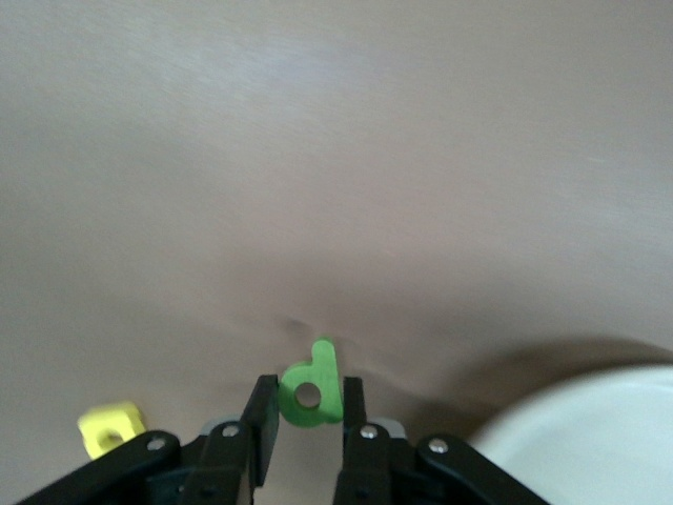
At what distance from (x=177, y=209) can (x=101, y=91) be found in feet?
0.182

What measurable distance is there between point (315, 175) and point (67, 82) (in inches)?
4.20

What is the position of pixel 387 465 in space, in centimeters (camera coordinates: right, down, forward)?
(1.2, 5.4, 10.3)

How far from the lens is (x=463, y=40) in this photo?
155 mm

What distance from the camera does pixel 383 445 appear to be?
11.2 cm

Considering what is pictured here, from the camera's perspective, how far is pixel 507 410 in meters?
0.176

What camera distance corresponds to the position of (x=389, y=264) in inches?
6.65

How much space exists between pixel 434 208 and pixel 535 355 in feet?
0.250

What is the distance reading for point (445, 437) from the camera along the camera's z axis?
4.41 inches

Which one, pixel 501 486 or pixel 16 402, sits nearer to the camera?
pixel 501 486

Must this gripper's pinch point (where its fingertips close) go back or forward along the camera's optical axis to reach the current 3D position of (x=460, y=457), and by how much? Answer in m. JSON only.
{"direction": "back", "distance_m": 0.059}

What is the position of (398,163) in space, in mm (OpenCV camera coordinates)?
(23, -36, 163)

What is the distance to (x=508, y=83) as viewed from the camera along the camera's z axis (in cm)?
15.6

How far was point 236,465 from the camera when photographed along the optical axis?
0.101 metres

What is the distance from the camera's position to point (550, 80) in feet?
0.511

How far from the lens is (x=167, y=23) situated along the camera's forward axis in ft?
0.516

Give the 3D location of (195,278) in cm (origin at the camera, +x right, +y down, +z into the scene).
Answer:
(-6.1, 1.0, 17.3)

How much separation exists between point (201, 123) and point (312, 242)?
0.215 ft

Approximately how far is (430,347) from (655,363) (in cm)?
9.5

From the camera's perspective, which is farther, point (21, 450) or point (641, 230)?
point (21, 450)

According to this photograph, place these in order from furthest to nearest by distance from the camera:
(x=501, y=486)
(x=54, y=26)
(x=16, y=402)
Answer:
(x=16, y=402)
(x=54, y=26)
(x=501, y=486)

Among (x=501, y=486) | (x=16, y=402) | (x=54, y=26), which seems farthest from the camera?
(x=16, y=402)

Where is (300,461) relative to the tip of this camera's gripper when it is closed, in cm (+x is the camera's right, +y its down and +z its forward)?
(-0.7, 3.5, 2.1)

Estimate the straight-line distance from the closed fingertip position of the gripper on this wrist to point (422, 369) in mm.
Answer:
49

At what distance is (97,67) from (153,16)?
0.030 metres

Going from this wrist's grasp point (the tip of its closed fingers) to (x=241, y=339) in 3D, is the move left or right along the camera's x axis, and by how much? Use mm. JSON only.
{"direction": "left", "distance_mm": 32}
